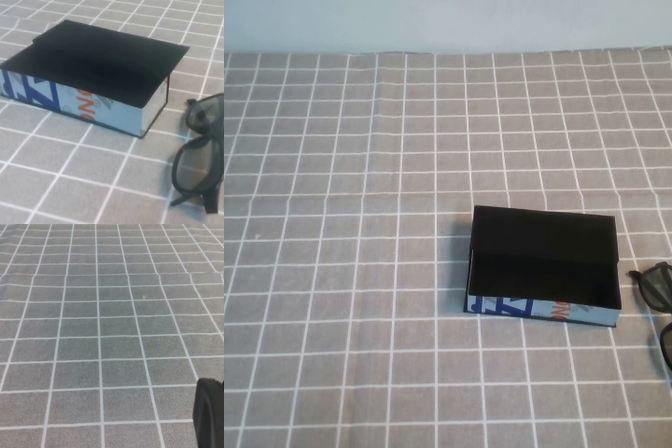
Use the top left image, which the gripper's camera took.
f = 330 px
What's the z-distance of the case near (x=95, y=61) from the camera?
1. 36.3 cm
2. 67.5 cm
1
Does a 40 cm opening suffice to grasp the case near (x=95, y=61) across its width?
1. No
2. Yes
2
